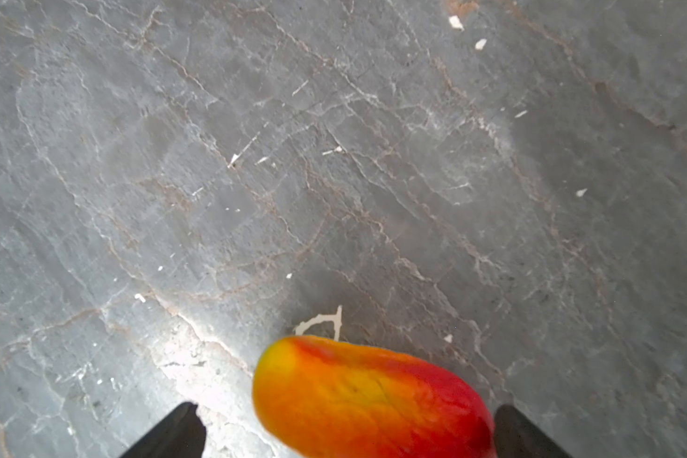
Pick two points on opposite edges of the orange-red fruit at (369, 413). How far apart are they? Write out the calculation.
True size ≈ 7.9 cm
Opposite edges: (254, 377), (493, 452)
Apparent size = √((493 − 254)² + (452 − 377)²) = 250 px
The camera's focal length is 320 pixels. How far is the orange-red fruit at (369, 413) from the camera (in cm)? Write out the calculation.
Depth = focal length × true size / apparent size = 320 × 7.9 / 250 = 10.1 cm
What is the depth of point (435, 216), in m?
0.132
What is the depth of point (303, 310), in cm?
13.2
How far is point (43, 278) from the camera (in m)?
0.139
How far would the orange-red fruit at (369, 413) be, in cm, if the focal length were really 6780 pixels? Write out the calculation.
Depth = focal length × true size / apparent size = 6780 × 7.9 / 250 = 214.2 cm
